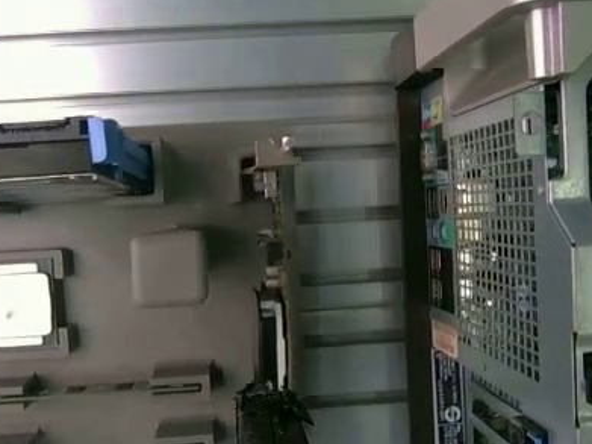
What is the distance between point column 529, row 197 and the gpu at column 273, row 317, measured point to point (centimeters)?
Answer:
13.0
What distance is there between point column 580, row 268 and point column 203, row 346 (centimeters)?
Answer:
22.5
What's the camera's distance to the gpu at column 273, row 317 (centimeters)?
Answer:
29.9
Could you work out the distance between point column 108, row 270 and point column 211, row 326 (centimeters)?
Answer:
7.3
Tell me how far it is between point column 450, row 103 and point column 115, row 373. Answer in centimeters.
Answer:
25.3
Depth estimate for point column 580, row 268, please. Answer in centimeters.
Answer:
22.4
Identify the one closer to the camera: point column 115, row 373 or point column 529, row 197.
Answer:
point column 529, row 197
